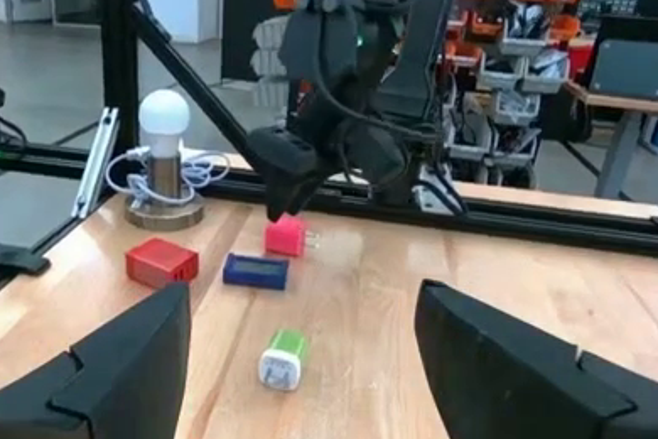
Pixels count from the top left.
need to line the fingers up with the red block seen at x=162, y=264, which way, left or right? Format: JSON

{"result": "left"}

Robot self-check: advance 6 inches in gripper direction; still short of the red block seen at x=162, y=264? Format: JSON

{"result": true}

